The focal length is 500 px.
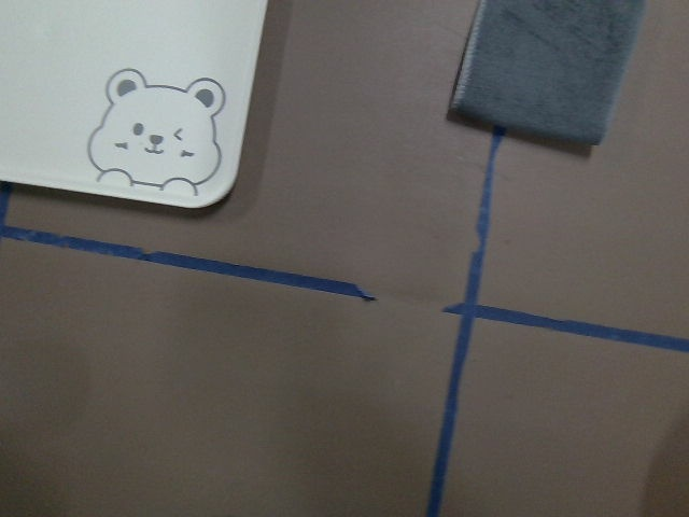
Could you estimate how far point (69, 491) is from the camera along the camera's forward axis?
39.5cm

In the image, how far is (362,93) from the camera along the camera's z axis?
0.408 m

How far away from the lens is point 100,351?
0.402 metres

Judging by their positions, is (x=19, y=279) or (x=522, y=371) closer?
(x=522, y=371)

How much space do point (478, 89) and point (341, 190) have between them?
0.429 feet

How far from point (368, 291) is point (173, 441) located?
0.194 m

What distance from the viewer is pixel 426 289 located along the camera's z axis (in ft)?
1.289

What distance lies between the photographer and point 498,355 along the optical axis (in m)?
0.386

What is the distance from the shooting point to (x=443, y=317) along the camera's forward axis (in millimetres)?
391

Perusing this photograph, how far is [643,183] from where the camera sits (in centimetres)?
39.1

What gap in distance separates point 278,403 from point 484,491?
17.2 cm

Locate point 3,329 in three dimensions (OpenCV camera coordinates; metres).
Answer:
(-0.281, 0.059, 0.408)

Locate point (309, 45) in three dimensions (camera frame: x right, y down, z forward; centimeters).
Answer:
(-3.0, -17.5, 41.3)

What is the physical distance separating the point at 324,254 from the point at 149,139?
17.5 centimetres

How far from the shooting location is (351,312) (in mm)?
395

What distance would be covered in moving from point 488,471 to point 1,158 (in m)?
0.470

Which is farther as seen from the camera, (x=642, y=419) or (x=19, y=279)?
(x=19, y=279)

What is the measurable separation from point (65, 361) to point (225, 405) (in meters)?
0.137

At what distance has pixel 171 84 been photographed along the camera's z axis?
0.416 meters

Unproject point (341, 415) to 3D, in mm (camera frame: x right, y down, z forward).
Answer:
(-3, 124, 389)
